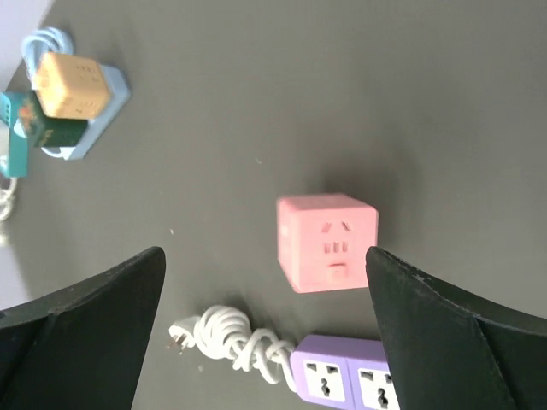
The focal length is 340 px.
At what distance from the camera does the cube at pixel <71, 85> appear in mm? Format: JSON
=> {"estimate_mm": 376}
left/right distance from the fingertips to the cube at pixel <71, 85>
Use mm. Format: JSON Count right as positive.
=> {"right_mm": -225}
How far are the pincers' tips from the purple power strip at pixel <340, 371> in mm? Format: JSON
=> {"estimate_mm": 191}
